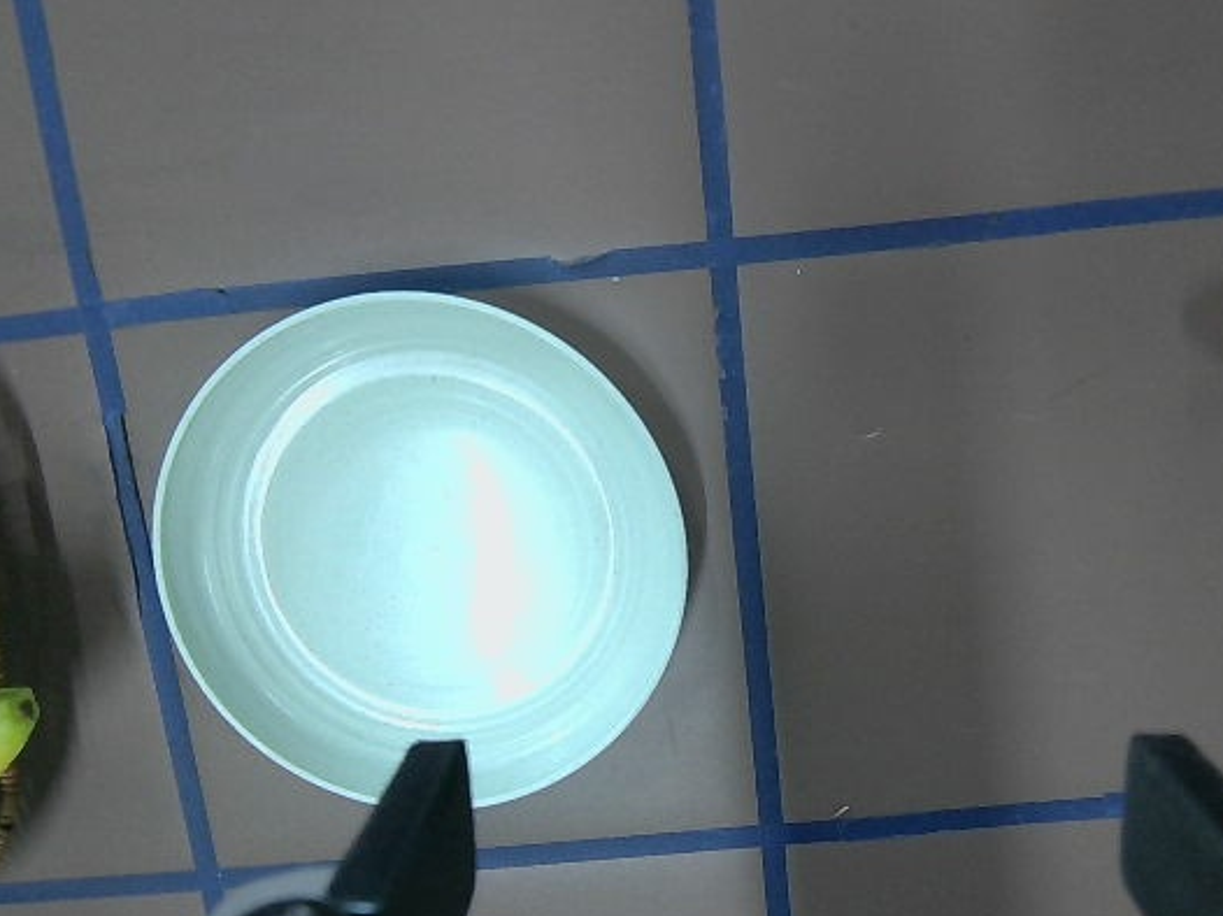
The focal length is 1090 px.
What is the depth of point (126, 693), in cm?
44.3
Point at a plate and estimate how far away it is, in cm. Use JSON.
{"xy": [417, 528], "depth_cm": 42.1}
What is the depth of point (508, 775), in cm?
42.6
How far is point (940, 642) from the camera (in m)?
0.434
